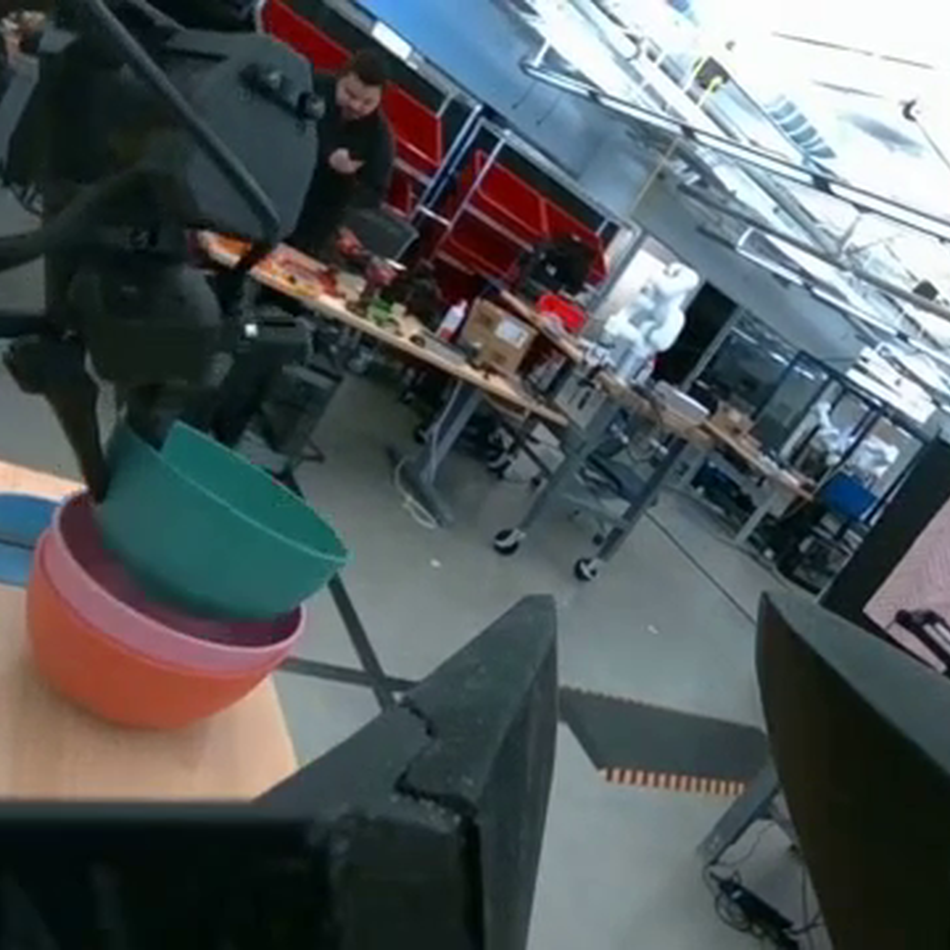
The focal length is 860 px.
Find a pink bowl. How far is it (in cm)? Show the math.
Pixel: (207, 645)
Endpoints: (43, 537), (279, 661)
Apparent size = sqrt((279 - 43)^2 + (661 - 537)^2) = 267 px
True size ≈ 13.5 cm
Distance from the camera = focal length * true size / apparent size = 860 * 13.5 / 267 = 43.5 cm
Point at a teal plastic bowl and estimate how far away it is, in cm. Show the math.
Pixel: (217, 539)
Endpoints: (111, 474), (312, 595)
Apparent size = sqrt((312 - 111)^2 + (595 - 474)^2) = 235 px
True size ≈ 11.9 cm
Distance from the camera = focal length * true size / apparent size = 860 * 11.9 / 235 = 43.5 cm
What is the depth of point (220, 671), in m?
0.446
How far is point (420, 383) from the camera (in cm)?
499.4
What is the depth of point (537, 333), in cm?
370.6
